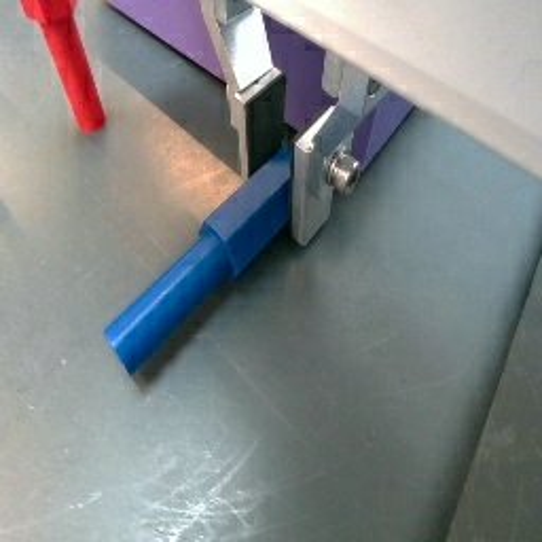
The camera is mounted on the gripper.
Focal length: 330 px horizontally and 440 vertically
At what distance from the camera does the tape appear (metres)? Roughly is fine. not in view
Does the gap between the lens and the surface at (x=471, y=299) exceed 0.26 m? no
Find the blue peg and give the pixel. (x=195, y=286)
Estimate how far the surface at (x=291, y=111) lies from the surface at (x=380, y=382) in the physical scene. [metres] Roughly is fine. 0.11
Locate a red peg with one point. (x=73, y=64)
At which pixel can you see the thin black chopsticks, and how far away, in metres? not in the image
